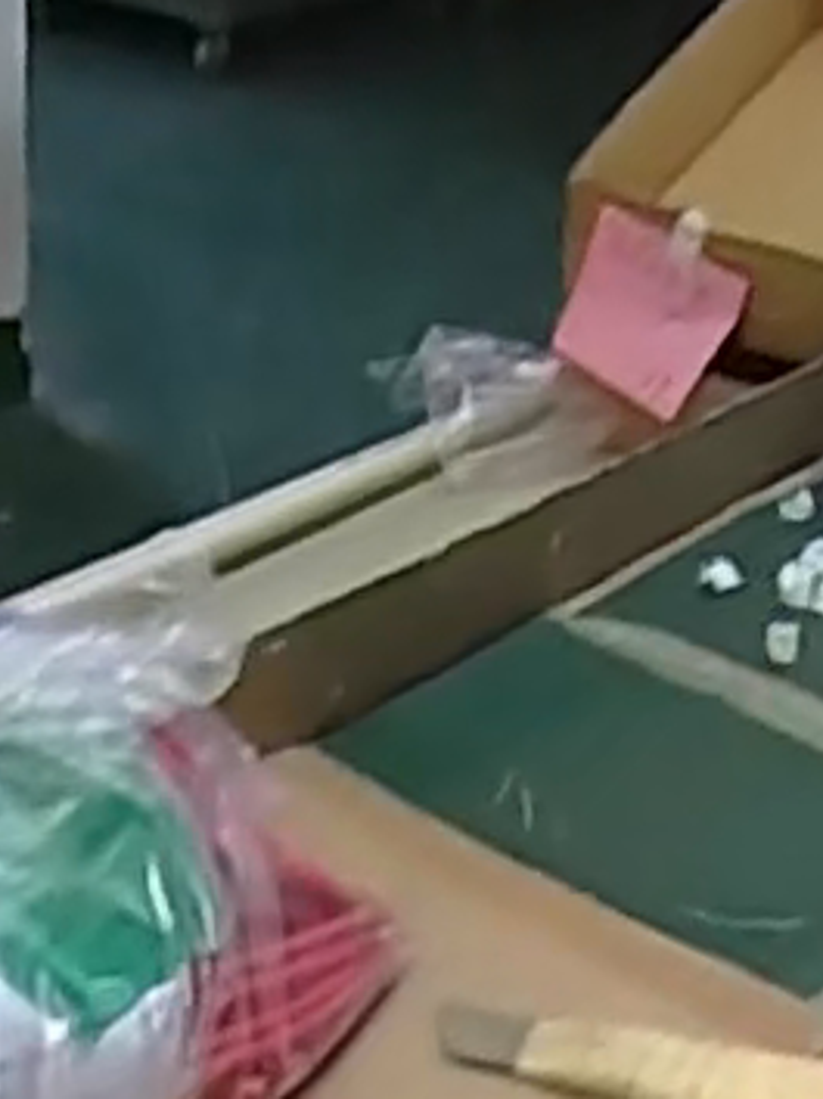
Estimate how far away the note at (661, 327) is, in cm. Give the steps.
Opposite edges: (587, 241), (734, 330)
Physical span ~ 8.9 cm
Span in pixels = sqrt((734 - 587)**2 + (330 - 241)**2) = 172 px
Focal length ~ 2070 px
Depth = focal length * physical span / span in pixels = 2070 * 8.9 / 172 = 107.1 cm
